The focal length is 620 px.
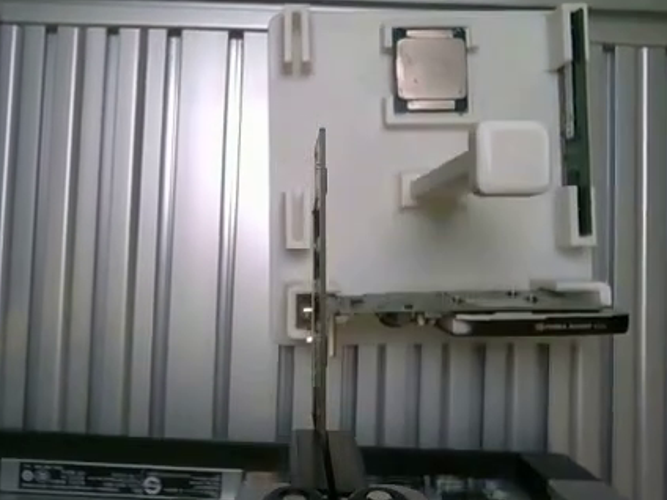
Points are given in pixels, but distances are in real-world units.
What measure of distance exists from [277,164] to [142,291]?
0.115 metres

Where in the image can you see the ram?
(321, 290)

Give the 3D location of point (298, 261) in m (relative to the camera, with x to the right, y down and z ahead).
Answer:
(-0.022, 0.007, 0.375)

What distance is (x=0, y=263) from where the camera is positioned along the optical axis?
1.199 ft

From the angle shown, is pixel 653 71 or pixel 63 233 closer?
pixel 63 233

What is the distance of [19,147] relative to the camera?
369 mm

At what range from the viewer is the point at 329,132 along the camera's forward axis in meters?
0.379

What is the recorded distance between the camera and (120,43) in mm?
376

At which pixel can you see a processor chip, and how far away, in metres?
(428, 69), 0.372 metres

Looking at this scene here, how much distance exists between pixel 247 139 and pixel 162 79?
0.066 m

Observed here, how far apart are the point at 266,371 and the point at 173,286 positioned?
3.04 inches

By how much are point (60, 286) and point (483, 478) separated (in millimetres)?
275

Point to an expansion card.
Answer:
(483, 319)

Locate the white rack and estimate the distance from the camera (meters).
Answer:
(468, 228), 0.384 meters

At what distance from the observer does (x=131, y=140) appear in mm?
376

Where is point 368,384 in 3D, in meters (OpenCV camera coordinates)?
(0.021, 0.082, 0.389)

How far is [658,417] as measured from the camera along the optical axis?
1.315 ft

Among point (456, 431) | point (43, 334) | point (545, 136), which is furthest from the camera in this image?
point (456, 431)

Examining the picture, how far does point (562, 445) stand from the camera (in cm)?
39.5

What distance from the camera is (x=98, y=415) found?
1.210ft

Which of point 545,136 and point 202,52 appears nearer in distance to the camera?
point 545,136
